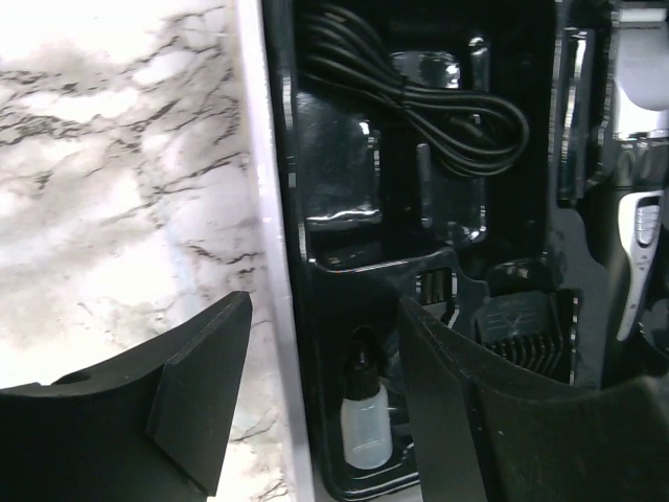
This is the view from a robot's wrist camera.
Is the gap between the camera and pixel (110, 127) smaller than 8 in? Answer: yes
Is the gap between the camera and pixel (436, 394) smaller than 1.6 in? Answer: no
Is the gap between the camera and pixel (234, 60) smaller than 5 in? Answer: no
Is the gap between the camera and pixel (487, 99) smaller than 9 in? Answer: yes
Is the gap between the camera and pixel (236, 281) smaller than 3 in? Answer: no
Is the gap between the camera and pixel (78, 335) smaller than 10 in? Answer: yes
